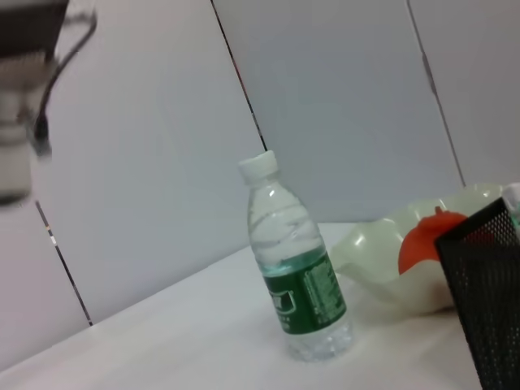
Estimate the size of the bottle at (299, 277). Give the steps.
Physical span ≈ 18.1 cm
Endpoints: (255, 157), (329, 358)
Apparent span = √((329 - 255)² + (358 - 157)²) = 214 px
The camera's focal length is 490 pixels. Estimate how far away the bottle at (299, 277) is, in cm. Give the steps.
Distance = focal length × physical span / apparent span = 490 × 18.1 / 214 = 41.4 cm
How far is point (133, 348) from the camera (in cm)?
61.7
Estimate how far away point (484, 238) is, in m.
0.294
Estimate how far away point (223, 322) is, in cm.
59.8
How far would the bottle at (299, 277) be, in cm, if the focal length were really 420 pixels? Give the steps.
Distance = focal length × physical span / apparent span = 420 × 18.1 / 214 = 35.5 cm
